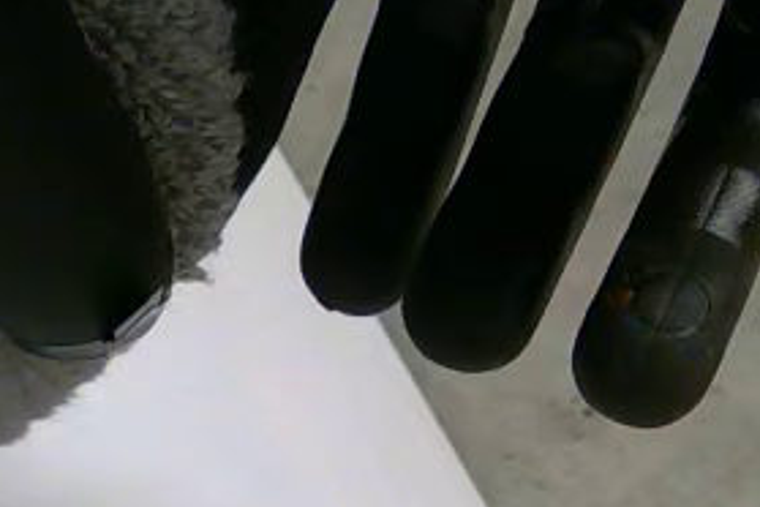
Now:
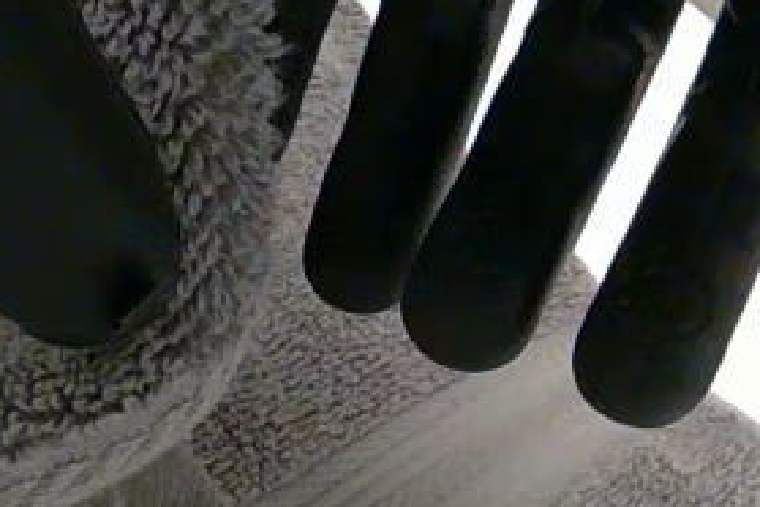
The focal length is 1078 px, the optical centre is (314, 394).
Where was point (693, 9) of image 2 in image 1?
[441, 443]
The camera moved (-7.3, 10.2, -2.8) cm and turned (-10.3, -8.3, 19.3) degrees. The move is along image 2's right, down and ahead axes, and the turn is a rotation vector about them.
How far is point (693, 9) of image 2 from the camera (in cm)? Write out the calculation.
Match in image 1: (441, 443)
Lens distortion: small
With the camera's turn undone = (441, 443) rotated by (10.3, 8.3, -19.3) degrees = (579, 177)
Shift in y = 177 - 9 = 168 px
Pixels from centre = 177 - 394 = -217 px
Depth = (focal length * move down - pixels from centre * move ahead) / shift = (1078 * 10.2 - (-217) * (-2.8)) / 168 = (10995.6 - 607.6) / 168 = 10388 / 168 = 61.8 cm
